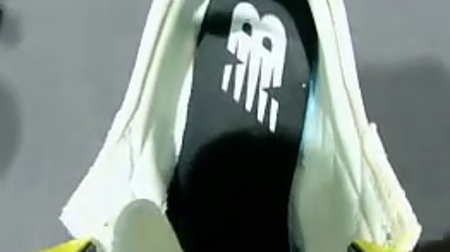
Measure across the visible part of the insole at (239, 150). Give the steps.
Actual size ~ 5.6 cm
Endpoints: (183, 147), (298, 155)
Apparent size = sqrt((298 - 183)**2 + (155 - 147)**2) = 115 px
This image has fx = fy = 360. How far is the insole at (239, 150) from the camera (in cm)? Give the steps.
Distance = focal length * actual size / apparent size = 360 * 5.6 / 115 = 17.5 cm
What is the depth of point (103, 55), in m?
0.214
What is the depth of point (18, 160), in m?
0.210
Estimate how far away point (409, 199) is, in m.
0.215
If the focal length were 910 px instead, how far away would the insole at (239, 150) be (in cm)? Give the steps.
Distance = focal length * actual size / apparent size = 910 * 5.6 / 115 = 44.3 cm
